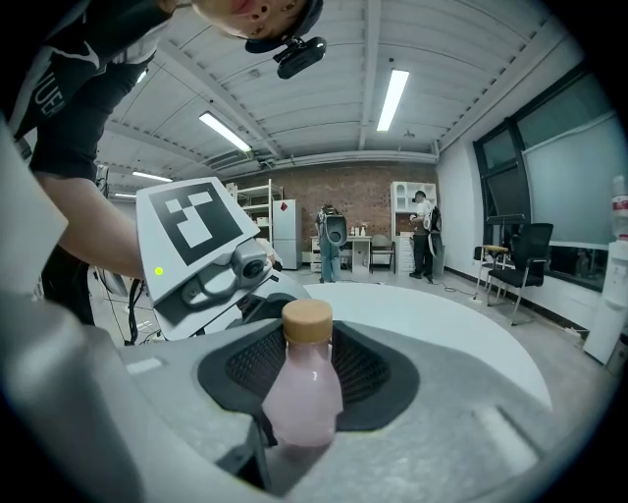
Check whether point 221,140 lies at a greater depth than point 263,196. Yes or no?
No
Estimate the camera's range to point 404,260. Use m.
2.51
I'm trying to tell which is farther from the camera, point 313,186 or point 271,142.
point 313,186
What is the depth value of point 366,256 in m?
3.03
